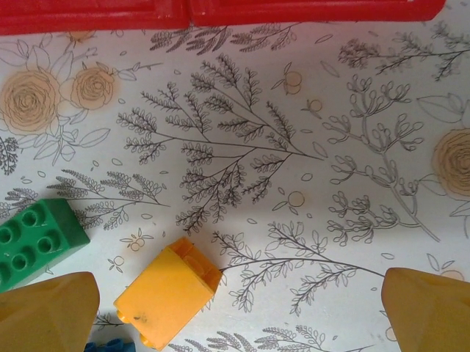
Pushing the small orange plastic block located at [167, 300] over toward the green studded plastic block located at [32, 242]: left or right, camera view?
left
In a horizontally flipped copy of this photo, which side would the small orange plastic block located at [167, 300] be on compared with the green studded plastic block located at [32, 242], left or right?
left
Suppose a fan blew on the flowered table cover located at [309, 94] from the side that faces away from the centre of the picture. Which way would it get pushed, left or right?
left
